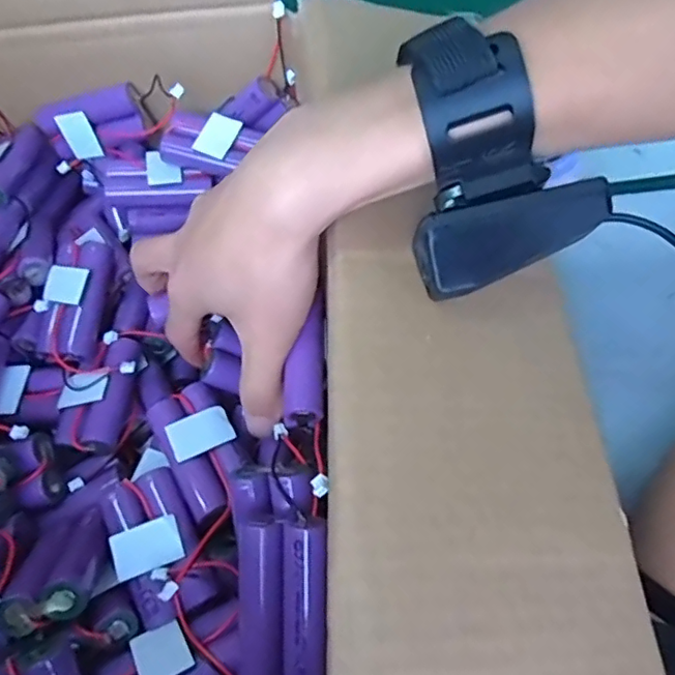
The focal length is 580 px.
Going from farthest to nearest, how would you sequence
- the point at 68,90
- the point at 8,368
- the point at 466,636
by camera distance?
the point at 68,90 > the point at 8,368 > the point at 466,636

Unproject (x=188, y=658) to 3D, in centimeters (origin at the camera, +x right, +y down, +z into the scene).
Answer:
(-6.1, 13.1, 23.7)

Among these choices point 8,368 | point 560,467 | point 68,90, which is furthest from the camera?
point 68,90

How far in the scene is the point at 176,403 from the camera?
11.93 inches

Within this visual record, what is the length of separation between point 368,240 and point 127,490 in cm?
16.5

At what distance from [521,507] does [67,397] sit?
243 millimetres

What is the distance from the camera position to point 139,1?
0.33 meters

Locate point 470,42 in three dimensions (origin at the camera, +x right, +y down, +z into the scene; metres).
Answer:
(0.043, -0.095, 0.188)

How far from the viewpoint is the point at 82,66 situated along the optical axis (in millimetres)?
362

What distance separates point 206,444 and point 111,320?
0.12m

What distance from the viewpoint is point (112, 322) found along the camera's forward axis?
13.92 inches

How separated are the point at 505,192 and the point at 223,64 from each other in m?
0.23

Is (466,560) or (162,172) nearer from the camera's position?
(466,560)

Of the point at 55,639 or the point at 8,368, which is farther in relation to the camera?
the point at 8,368

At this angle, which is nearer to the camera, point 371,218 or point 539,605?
point 539,605

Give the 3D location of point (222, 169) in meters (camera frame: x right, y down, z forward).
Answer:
(-0.072, -0.105, 0.364)

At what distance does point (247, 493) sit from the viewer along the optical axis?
251 millimetres

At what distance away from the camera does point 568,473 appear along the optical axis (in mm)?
210

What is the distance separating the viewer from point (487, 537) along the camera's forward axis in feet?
0.63

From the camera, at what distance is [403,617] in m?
0.17

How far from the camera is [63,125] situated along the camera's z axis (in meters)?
0.37
